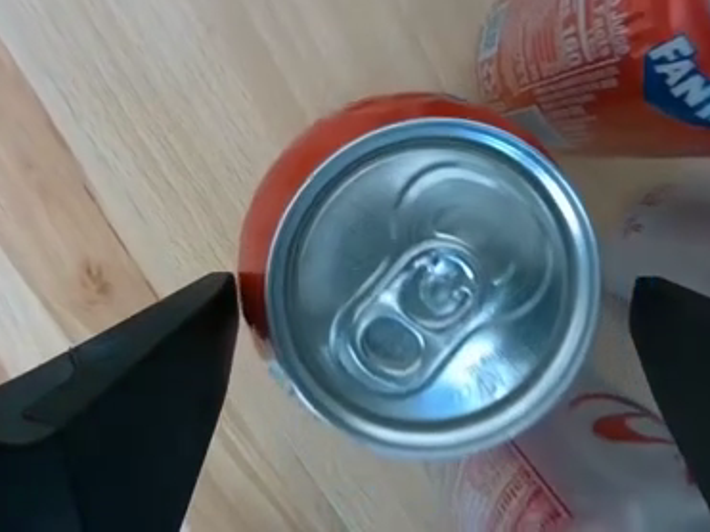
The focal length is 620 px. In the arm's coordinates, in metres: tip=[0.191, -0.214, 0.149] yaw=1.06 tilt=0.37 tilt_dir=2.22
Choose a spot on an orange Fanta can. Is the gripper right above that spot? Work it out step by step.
Orange Fanta can: at (421, 293)
Where the gripper would land: (437, 302)
Gap right in the picture ≈ -0.004 m
Gap up in the picture ≈ 0.003 m
Picture right, in the arm's axes = (cos(yaw), sin(yaw)) = (cos(1.06), sin(1.06)) = (0.489, 0.872)
Picture up, in the arm's axes = (-sin(yaw), cos(yaw)) = (-0.872, 0.489)
Move = gap right * picture right + gap up * picture up = -0.004 * (0.489, 0.872) + 0.003 * (-0.872, 0.489) = (-0.005, -0.002) m
Goal = tip + move = (0.191, -0.214) + (-0.005, -0.002) = (0.186, -0.216) m
Length of the move = sqrt((-0.005)^2 + (-0.002)^2) = 0.005 m
Lined up (within 0.02 m)? 0.005 < 0.02, so yes
